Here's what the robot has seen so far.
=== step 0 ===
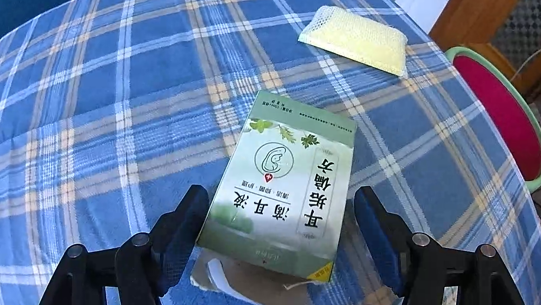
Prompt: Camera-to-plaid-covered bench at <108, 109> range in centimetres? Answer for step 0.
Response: 13.8

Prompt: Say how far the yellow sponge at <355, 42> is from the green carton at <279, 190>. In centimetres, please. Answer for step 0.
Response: 13.4

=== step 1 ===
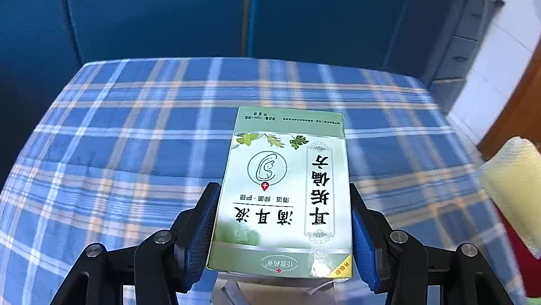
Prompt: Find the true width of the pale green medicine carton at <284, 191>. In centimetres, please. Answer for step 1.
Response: 5.5

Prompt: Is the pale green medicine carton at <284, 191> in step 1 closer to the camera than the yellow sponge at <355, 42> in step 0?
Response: Yes

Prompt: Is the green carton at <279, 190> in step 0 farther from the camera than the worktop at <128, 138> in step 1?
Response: No

